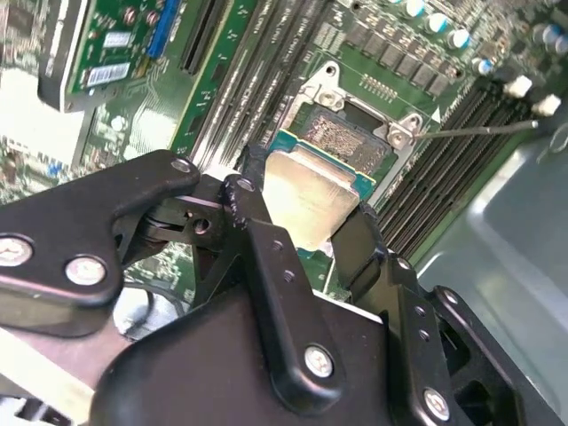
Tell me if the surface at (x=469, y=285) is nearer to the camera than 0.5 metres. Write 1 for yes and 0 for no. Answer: 1
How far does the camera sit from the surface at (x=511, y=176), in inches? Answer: 8.2 inches
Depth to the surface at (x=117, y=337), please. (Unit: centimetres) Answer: 6.1 centimetres
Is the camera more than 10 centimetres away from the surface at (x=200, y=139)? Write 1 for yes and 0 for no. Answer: 1
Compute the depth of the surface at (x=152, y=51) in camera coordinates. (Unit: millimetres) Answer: 177 millimetres
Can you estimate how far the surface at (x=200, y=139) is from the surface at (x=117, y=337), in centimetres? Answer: 15.6 centimetres
